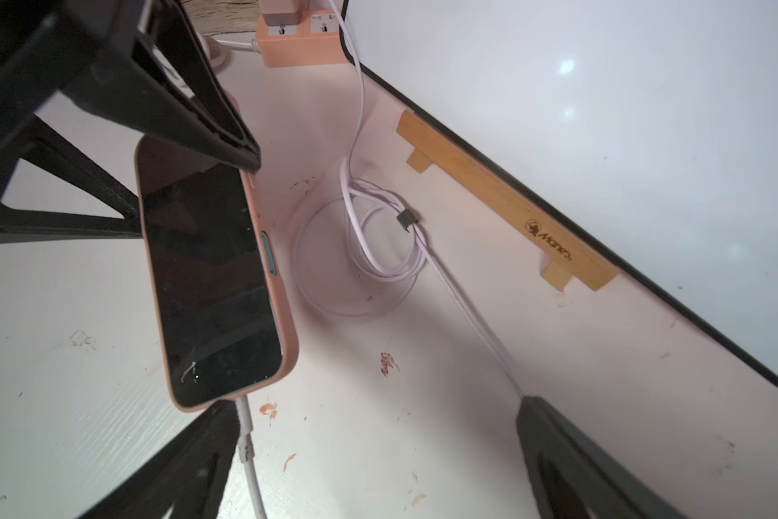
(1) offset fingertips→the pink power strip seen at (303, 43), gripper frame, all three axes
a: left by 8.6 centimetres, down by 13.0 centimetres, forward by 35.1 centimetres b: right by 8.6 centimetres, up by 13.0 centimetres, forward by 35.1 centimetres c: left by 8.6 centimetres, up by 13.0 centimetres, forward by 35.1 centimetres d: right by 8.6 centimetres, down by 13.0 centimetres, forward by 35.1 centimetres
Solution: c
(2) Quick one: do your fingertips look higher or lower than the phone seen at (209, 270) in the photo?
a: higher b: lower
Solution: b
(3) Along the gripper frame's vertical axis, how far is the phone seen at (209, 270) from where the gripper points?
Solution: up by 1.3 centimetres
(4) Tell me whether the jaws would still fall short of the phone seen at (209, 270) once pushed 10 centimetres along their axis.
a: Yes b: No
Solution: b
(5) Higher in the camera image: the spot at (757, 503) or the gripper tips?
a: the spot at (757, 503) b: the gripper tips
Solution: b
